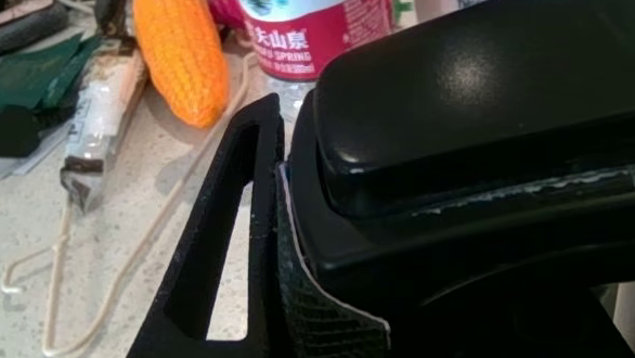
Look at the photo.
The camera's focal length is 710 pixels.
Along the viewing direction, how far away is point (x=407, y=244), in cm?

7.8 cm

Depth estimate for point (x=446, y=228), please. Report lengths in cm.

7.8 cm

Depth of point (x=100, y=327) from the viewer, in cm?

30.7 cm

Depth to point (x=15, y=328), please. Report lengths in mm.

317 mm

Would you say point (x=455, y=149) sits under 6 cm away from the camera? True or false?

false

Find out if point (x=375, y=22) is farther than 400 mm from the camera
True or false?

false

